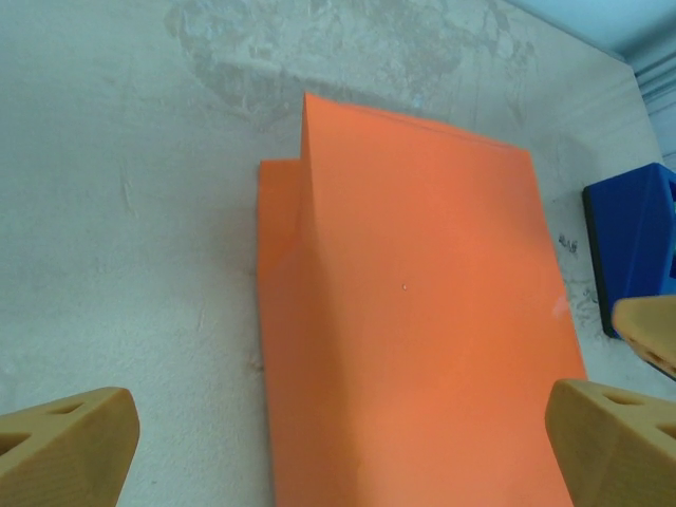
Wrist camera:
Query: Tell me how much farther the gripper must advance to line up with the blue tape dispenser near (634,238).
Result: Approx. 26.6 centimeters.
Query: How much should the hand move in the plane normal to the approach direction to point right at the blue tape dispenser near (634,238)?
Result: Right 26.6 centimeters, down 7.8 centimeters.
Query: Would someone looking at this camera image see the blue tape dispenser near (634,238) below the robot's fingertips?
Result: No.
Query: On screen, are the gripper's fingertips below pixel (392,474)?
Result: No.
